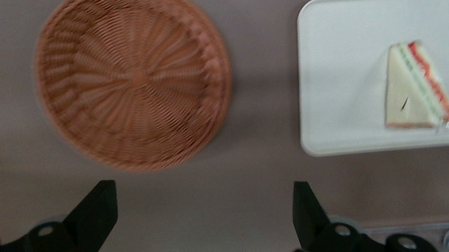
The fingertips would draw even with the reddish-brown wicker basket seen at (131, 73) after a forward move of 13 inches.
The lateral offset of the tray seen at (344, 69) from the gripper fingertips is 8 inches to the right.
The off-center distance of the reddish-brown wicker basket seen at (131, 73) from the gripper centerline is 6 inches to the left.
